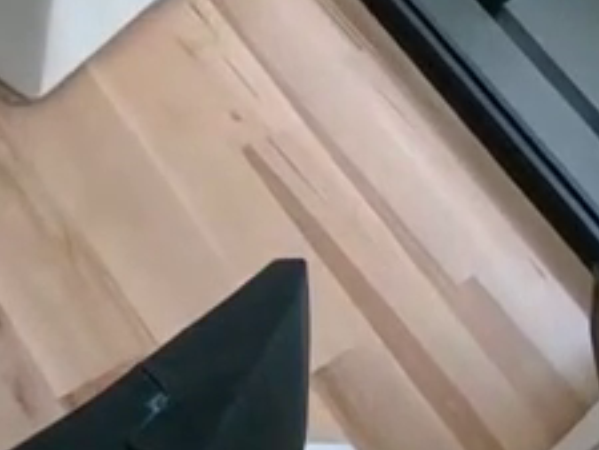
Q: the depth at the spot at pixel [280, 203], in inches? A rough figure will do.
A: 17
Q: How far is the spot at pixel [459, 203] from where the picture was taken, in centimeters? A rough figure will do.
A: 46
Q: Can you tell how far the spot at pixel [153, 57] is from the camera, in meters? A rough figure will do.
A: 0.44
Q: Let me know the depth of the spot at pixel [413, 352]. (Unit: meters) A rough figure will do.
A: 0.40
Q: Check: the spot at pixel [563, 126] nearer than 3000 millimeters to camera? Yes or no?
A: yes
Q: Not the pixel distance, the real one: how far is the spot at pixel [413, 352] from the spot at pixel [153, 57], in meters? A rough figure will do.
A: 0.20
